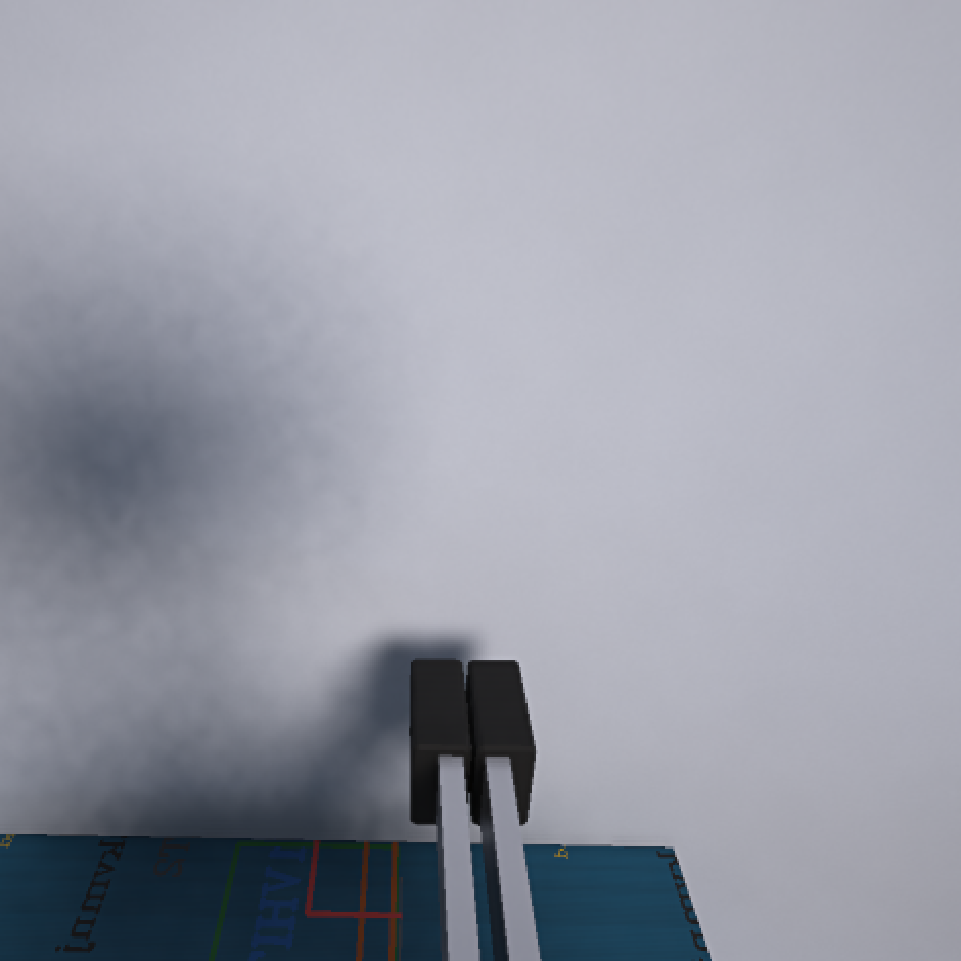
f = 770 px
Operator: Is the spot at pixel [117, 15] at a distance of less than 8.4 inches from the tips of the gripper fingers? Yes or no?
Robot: yes
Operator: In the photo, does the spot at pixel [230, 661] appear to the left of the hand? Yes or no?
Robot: yes
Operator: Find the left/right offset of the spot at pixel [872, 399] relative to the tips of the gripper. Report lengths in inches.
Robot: right by 2.3
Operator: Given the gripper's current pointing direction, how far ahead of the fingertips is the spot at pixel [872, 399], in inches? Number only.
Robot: 0.5
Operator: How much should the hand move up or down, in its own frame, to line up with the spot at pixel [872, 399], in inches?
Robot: up by 1.8
